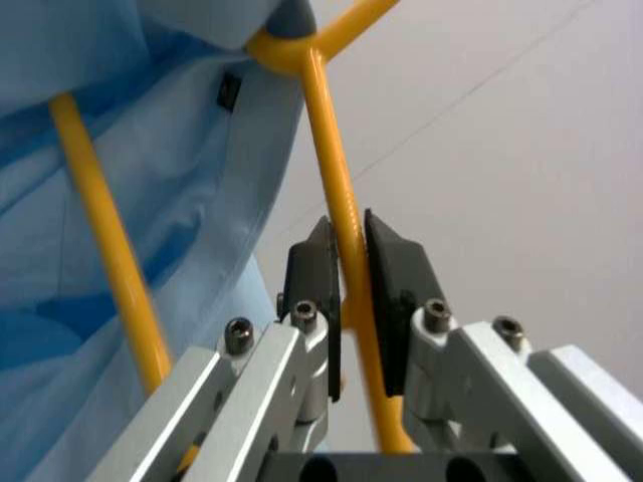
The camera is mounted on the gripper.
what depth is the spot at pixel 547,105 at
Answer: 61.9 centimeters.
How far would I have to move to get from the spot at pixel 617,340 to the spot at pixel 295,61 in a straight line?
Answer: 69.0 centimeters.
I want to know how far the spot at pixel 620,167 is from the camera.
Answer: 58.6 centimeters.
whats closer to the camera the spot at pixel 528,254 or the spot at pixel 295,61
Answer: The spot at pixel 295,61.
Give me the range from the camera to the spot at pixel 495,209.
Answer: 60.5 centimeters.
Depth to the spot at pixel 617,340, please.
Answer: 55.2 centimeters.
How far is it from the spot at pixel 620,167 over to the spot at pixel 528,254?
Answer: 20.6 centimeters.
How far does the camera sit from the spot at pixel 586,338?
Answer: 55.3 centimeters.
